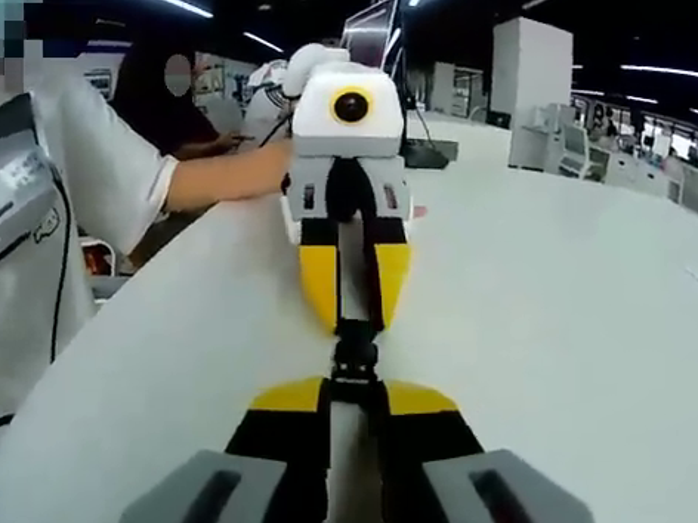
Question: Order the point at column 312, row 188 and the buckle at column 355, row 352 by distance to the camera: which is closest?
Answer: the buckle at column 355, row 352

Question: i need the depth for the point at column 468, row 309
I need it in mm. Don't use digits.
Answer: one hundred eighty-eight millimetres

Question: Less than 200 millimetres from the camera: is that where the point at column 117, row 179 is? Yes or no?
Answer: no

